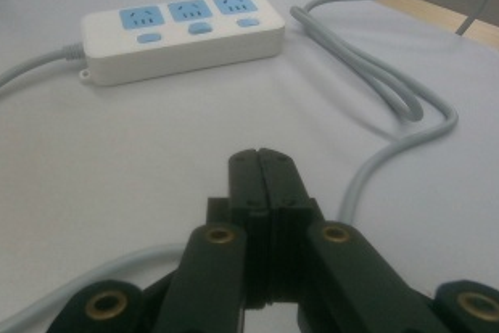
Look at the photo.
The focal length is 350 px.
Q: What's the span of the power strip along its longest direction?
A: It comes to about 0.163 m.
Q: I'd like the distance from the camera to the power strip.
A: Depth: 0.273 m.
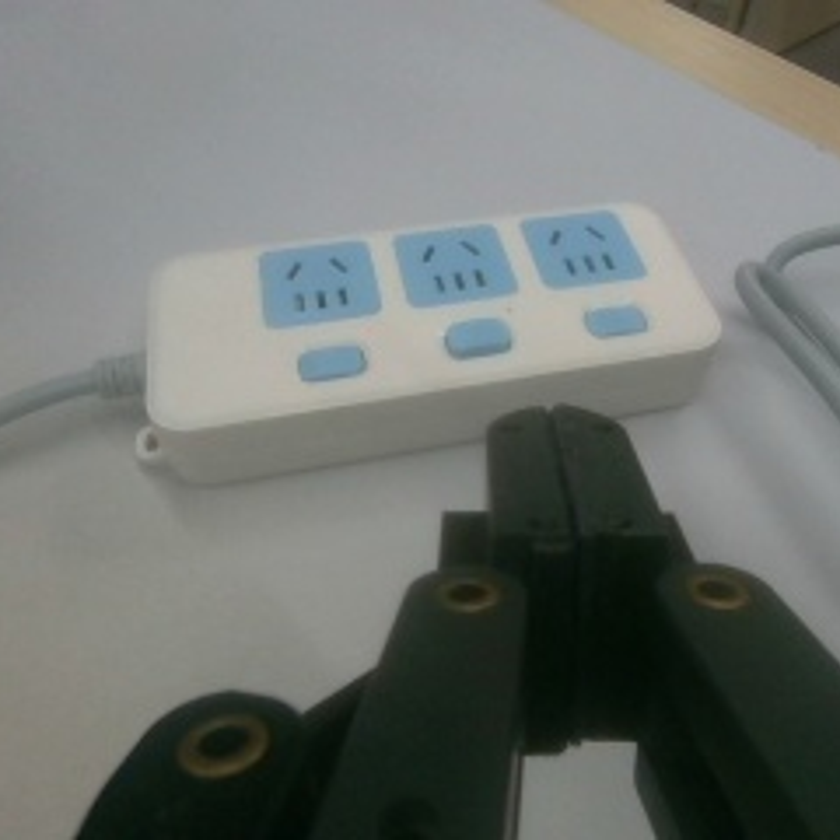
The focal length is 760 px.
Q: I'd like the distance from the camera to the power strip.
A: Depth: 0.215 m.
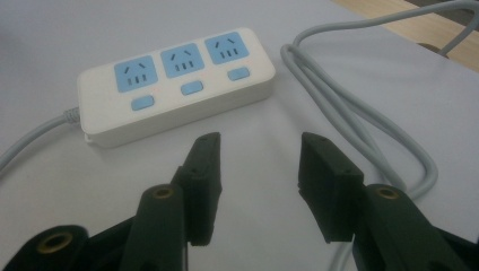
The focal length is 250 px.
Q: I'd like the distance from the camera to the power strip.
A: Depth: 0.204 m.
